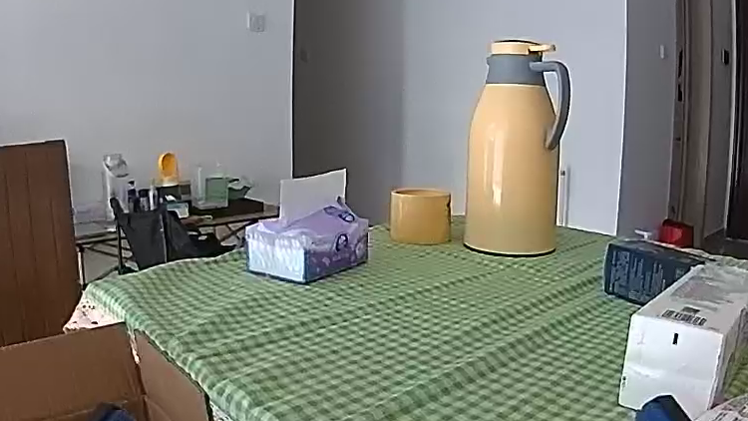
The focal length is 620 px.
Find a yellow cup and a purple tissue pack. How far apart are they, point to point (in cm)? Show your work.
Yellow cup: at (420, 214), depth ≈ 92.8 cm
Purple tissue pack: at (326, 241), depth ≈ 73.4 cm
Offset in the image plane ≈ 13.0 cm
Depth offset = 92.8 − 73.4 = 19.4 cm
Distance = √(offset in the image plane² + depth offset²) = √(13.0² + 19.4²) = 23.4 cm
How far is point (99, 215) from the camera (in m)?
2.346
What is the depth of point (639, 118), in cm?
309.4
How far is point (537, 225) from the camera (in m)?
0.863
